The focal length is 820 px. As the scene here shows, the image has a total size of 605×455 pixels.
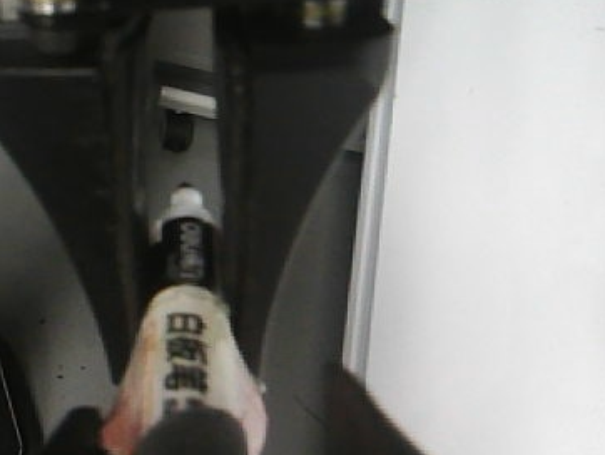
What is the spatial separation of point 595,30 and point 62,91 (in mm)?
388

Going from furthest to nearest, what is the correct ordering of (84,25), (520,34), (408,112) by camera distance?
(408,112)
(520,34)
(84,25)

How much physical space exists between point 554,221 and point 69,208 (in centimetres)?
33.1

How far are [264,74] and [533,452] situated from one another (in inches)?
12.26

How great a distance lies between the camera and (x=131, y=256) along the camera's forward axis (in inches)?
5.77

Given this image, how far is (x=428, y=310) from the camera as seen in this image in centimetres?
46.1

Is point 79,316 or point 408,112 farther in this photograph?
point 79,316

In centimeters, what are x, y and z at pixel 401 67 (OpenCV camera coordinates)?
(6.4, -10.4, 55.1)

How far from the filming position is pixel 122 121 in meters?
0.128

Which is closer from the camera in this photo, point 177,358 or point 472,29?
point 177,358

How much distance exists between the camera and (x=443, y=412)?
42.9 cm

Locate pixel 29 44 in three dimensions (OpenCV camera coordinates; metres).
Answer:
(-0.041, -0.027, 0.119)

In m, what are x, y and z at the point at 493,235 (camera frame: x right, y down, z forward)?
(0.099, 0.004, 0.449)

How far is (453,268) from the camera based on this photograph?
45.8 cm

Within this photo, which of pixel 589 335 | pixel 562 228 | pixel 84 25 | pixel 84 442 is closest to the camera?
pixel 84 442

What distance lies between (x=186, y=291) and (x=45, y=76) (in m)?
0.050

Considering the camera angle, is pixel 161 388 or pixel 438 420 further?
pixel 438 420

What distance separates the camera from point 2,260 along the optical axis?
109.6 centimetres

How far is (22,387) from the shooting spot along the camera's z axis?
39.51 inches

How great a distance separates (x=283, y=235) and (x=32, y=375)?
0.987m

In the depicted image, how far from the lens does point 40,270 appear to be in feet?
3.633

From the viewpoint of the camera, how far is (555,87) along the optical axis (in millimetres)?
455

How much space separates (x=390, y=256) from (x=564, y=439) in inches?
5.93
